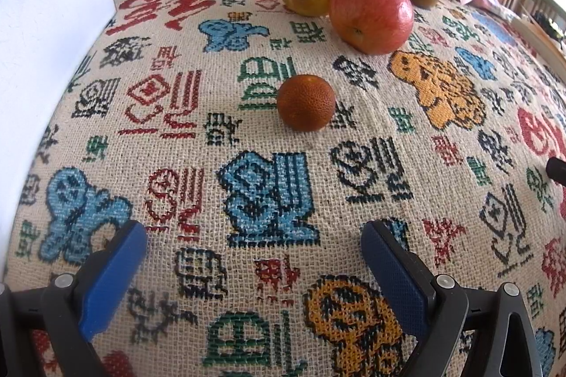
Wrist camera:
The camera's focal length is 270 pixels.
Query: Would cropping away the right half of this picture keep the red apple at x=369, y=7 in view?
Result: no
Query: In image coordinates where y increases downward, which object has the smaller y value: the red apple or the small orange fruit at x=306, y=98?
Result: the red apple
Query: Using clock directions with 12 straight ahead, is the red apple nearer 3 o'clock or 9 o'clock for someone behind the camera facing the same way?
Result: 3 o'clock
